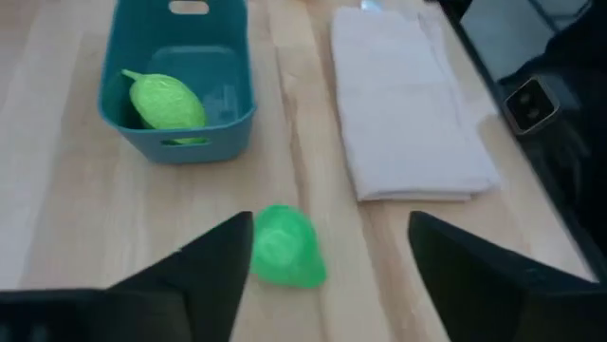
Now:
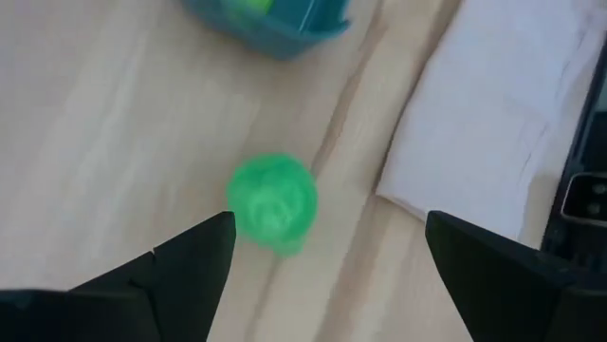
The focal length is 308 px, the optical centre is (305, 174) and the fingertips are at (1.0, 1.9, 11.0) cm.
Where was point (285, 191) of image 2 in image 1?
[279, 223]
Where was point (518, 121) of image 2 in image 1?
[427, 96]
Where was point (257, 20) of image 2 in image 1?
[199, 132]
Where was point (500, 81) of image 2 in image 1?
[393, 80]
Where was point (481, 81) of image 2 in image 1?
[380, 87]
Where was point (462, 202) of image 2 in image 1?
[432, 168]
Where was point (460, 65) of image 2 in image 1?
[358, 86]
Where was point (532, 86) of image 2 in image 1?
[419, 71]
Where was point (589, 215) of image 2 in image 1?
[534, 120]
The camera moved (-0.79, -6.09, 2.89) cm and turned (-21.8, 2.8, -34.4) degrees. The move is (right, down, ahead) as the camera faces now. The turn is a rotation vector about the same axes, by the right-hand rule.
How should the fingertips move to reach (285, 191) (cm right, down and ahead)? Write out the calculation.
Same point in image 1: (279, 223)
Lens distortion: small
Without the rotation = (279, 223) rotated by (21.8, -2.8, 34.4) degrees = (275, 82)
Parallax in y = 82 - 191 = -109 px
Pixels from centre = 82 - 174 = -92 px
Depth = (focal length × move down - pixels from centre × move ahead) / parallax = (308 × (-6.09) - (-92) × 2.89) / (-109) = (-1875.72 - (-265.88)) / (-109) = -1609.84 / (-109) = 14.8 cm
Right of the camera = (x - centre x) × depth / focal length = (285 - 305) × 14.8 / 308 = -1.0 cm
Down from the camera = (y - centre y) × depth / focal length = (191 - 174) × 14.8 / 308 = 0.8 cm
Offset = (right, down, depth) - fingertips = (-1.0, 0.8, 14.8) - (1.0, 1.9, 11.0) = (-2.0, -1.1, 3.8) cm
Between the fingers? no
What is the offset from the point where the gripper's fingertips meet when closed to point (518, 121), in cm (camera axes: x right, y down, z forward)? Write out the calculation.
Same point in image 1: (427, 96)
Lens distortion: small
Without the rotation = (427, 96) rotated by (21.8, -2.8, 34.4) degrees = (486, 58)
Parallax in y = 58 - 121 = -63 px
Pixels from centre = 58 - 174 = -116 px
Depth = (focal length × move down - pixels from centre × move ahead) / parallax = (308 × (-6.09) - (-116) × 2.89) / (-63) = (-1875.72 - (-335.24)) / (-63) = -1540.48 / (-63) = 24.5 cm
Right of the camera ≈ 17.2 cm
Down from the camera ≈ -4.3 cm
Offset = (right, down, depth) - fingertips = (17.2, -4.3, 24.5) - (1.0, 1.9, 11.0) = (16.2, -6.2, 13.5) cm
Between the fingers? no
